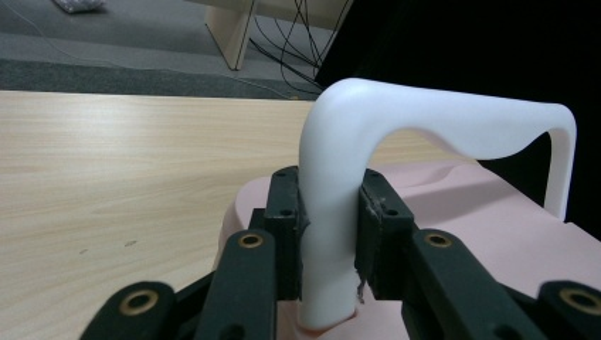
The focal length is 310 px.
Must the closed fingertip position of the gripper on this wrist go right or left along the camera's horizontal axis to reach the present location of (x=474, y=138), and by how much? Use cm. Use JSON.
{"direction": "right", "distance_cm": 5.3}

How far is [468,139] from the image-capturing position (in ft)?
0.35

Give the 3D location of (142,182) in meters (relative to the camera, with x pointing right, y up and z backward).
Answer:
(-0.155, -0.011, -0.300)

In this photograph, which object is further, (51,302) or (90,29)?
(90,29)

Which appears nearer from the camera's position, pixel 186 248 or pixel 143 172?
pixel 186 248

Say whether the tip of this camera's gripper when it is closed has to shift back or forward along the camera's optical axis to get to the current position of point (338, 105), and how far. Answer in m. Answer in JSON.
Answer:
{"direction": "back", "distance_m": 0.031}

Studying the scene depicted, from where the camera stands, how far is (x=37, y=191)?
256 millimetres

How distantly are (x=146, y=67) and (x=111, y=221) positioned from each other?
55.07 inches

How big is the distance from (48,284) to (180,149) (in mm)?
172

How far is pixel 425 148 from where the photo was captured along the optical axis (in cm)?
56.7

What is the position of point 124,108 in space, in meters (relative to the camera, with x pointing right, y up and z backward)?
(-0.206, 0.073, -0.358)

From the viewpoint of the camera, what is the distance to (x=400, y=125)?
3.56 inches

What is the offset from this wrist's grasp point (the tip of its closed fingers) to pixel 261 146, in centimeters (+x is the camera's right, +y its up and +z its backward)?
(-6.0, 3.9, -28.8)

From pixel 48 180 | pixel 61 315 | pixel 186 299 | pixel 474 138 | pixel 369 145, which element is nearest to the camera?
pixel 186 299

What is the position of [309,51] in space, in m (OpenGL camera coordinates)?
(0.059, 0.759, -1.959)

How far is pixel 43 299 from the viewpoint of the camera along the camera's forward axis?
20.9cm

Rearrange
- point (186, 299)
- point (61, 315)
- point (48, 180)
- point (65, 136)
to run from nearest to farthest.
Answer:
1. point (186, 299)
2. point (61, 315)
3. point (48, 180)
4. point (65, 136)

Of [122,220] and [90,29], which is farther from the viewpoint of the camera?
[90,29]

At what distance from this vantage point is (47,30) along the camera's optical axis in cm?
135.8

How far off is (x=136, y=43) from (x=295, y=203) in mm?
1796

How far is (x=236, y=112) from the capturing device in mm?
430

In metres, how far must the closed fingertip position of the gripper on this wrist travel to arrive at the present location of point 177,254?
0.20

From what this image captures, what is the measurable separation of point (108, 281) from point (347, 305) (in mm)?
209

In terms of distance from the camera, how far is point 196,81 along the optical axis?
1.50 meters

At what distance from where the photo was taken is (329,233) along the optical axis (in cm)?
9.2

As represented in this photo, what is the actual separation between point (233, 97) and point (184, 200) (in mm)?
1293

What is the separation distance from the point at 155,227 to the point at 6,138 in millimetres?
161
